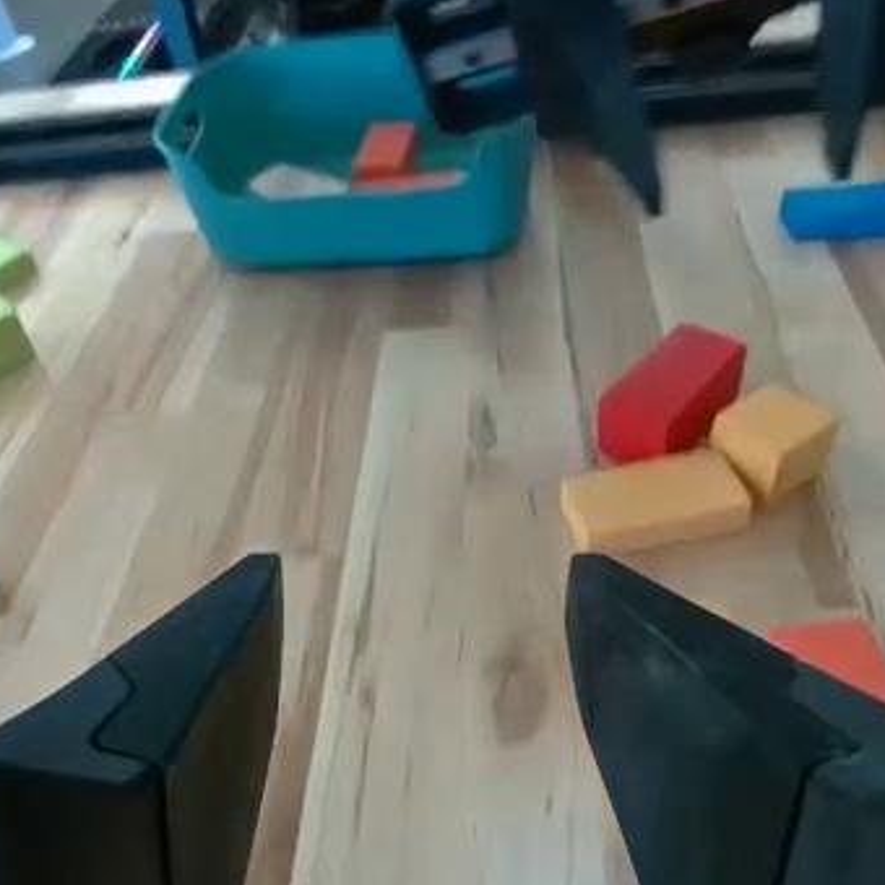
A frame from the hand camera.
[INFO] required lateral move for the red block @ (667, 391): right
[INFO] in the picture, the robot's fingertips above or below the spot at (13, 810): above
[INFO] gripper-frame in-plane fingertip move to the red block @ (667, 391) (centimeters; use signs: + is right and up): (10.7, -3.3)
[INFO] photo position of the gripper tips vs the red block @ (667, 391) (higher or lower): lower
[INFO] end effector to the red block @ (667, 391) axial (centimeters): 21.3
